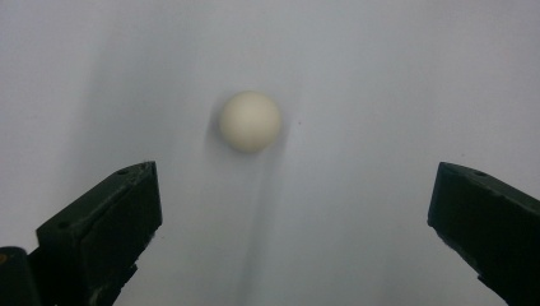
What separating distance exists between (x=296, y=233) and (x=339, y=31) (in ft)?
0.52

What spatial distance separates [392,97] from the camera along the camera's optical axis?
212 mm

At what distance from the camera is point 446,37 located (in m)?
0.22

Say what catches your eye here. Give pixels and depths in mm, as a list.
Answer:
- ball [250,120]: 170 mm

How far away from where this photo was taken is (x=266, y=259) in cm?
19.8

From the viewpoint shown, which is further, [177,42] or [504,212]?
[177,42]

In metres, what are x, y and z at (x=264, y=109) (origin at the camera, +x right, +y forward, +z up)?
(-0.004, 0.173, 0.028)

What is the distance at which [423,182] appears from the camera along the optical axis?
8.13 inches

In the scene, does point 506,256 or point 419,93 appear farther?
point 419,93

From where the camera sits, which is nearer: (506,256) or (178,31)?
(506,256)

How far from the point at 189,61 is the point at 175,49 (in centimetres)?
1.5

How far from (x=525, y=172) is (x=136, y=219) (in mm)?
267

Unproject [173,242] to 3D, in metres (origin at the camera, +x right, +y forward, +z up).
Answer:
(-0.069, 0.198, -0.064)

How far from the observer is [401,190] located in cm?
20.5

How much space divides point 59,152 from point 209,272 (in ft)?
0.46

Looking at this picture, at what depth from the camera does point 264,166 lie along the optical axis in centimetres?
20.5

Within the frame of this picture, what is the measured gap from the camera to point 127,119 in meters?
0.21

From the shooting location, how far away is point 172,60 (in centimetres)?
21.1
